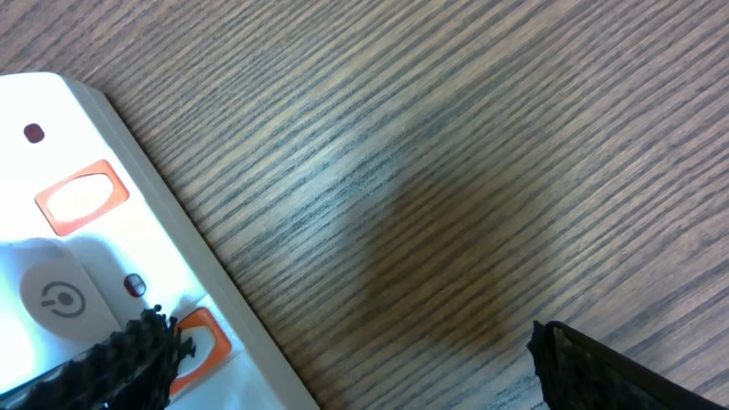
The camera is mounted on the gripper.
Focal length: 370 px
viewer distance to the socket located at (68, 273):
3.5 inches.
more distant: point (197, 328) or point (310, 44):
Point (310, 44).
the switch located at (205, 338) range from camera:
4.1 inches.
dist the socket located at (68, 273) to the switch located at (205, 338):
1.5 inches.
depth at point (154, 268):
4.1 inches.
